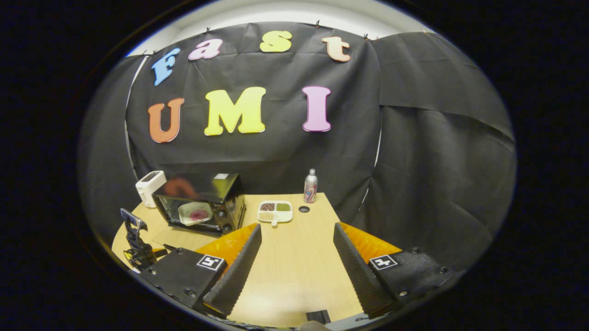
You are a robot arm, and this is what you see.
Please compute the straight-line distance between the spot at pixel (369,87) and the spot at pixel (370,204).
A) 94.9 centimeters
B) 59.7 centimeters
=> A
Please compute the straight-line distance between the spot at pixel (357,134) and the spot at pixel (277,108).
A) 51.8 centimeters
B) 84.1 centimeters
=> A
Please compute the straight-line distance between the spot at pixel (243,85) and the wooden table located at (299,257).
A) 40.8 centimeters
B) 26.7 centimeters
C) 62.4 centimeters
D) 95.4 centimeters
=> D
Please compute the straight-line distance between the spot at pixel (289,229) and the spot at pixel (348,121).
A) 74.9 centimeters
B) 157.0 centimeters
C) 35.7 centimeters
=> A
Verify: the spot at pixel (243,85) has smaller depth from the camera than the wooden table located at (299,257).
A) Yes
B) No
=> B
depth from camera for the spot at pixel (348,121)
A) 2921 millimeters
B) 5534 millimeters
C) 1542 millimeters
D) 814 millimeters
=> D
